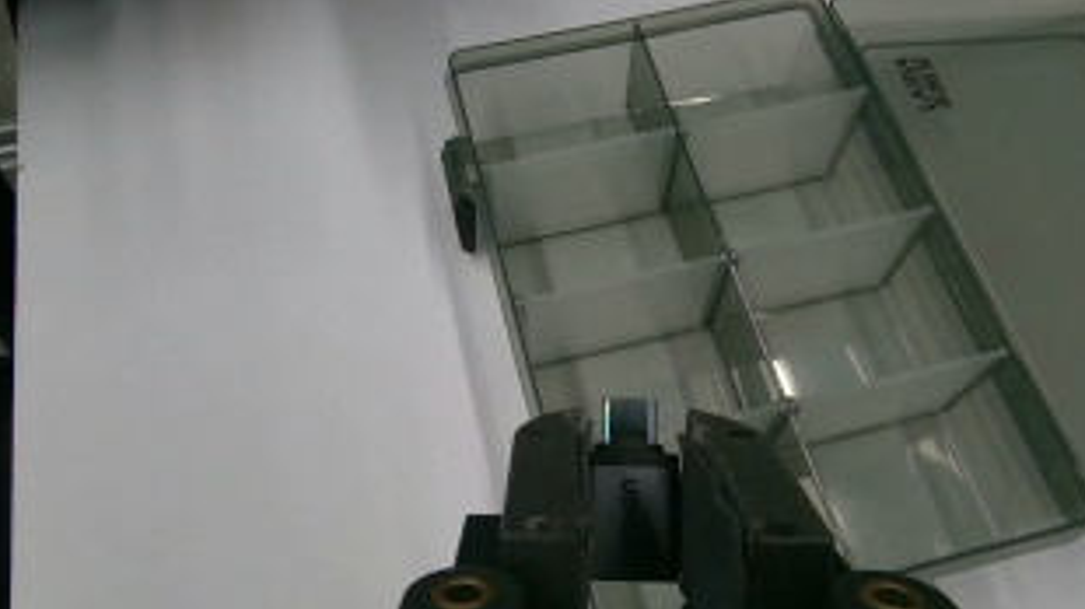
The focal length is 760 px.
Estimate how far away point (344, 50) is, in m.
0.31
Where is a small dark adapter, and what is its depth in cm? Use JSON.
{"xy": [631, 467], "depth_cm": 10.2}
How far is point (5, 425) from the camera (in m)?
0.40
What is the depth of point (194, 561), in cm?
22.9
